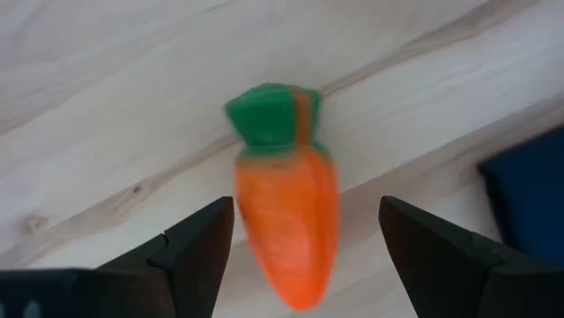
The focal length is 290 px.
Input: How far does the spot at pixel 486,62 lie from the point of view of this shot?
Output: 11.8 centimeters
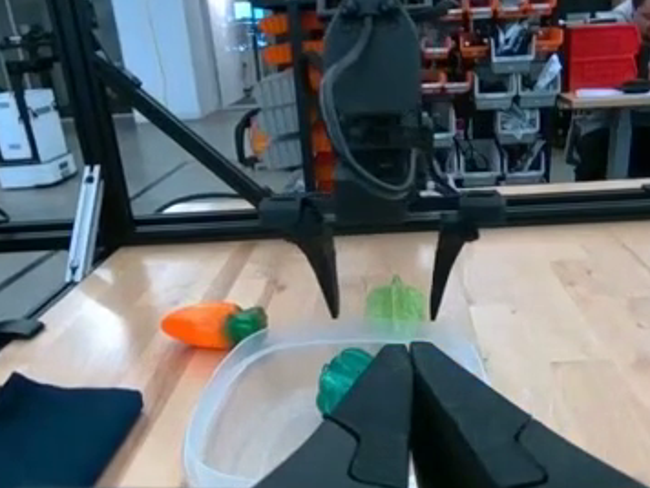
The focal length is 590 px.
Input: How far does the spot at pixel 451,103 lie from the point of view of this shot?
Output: 272.5 centimeters
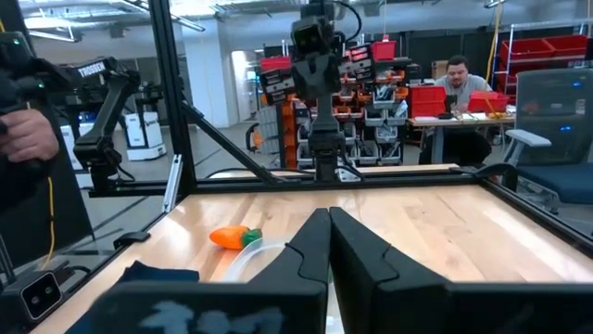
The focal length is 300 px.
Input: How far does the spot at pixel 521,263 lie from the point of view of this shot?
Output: 43.9 centimeters
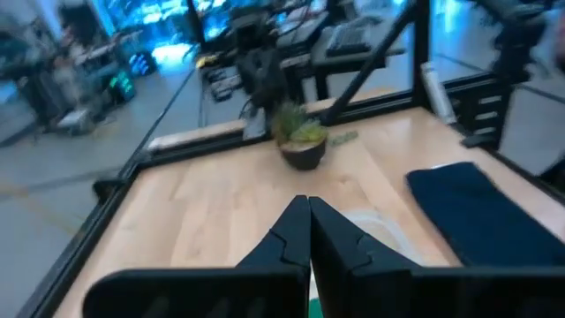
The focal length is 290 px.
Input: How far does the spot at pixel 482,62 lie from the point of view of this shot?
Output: 269.9 centimeters
